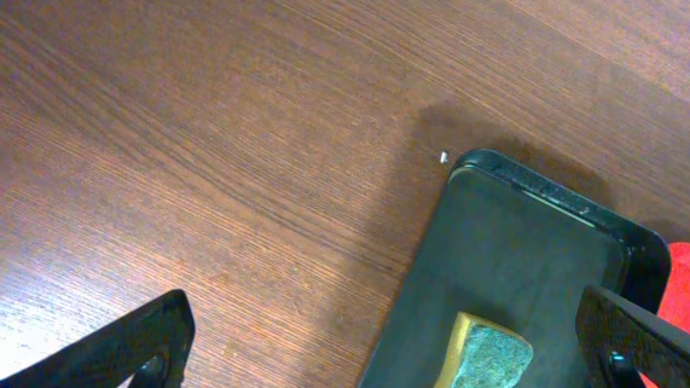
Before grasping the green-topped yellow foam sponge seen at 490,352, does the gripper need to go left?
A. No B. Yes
A.

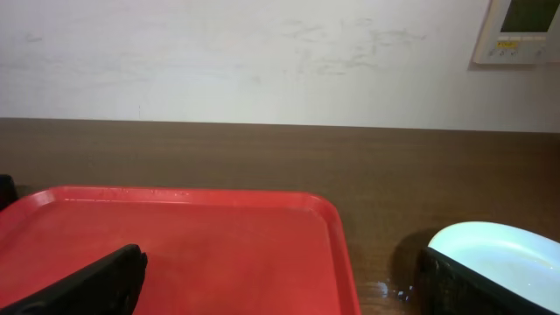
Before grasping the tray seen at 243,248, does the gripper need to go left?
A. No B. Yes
B.

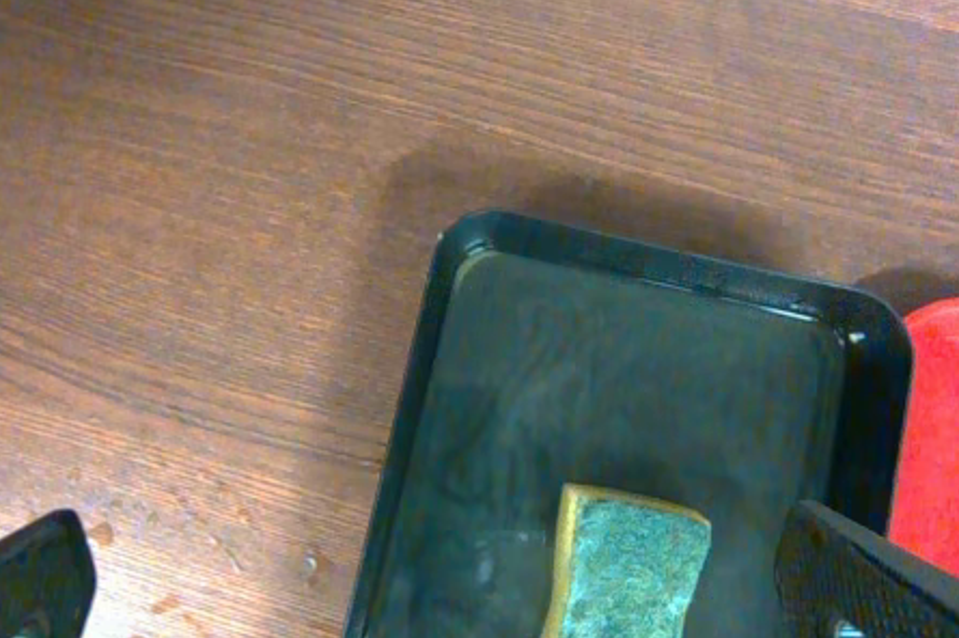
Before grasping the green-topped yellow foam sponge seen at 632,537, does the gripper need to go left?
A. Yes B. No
B.

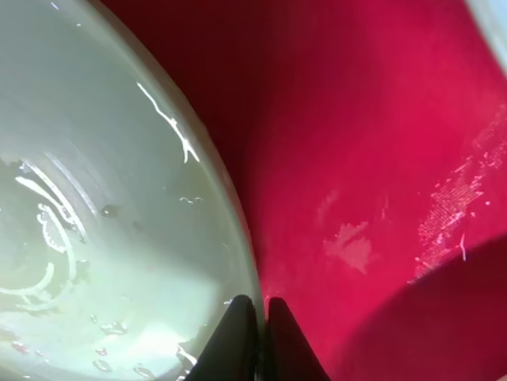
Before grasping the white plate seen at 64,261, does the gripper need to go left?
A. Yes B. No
A.

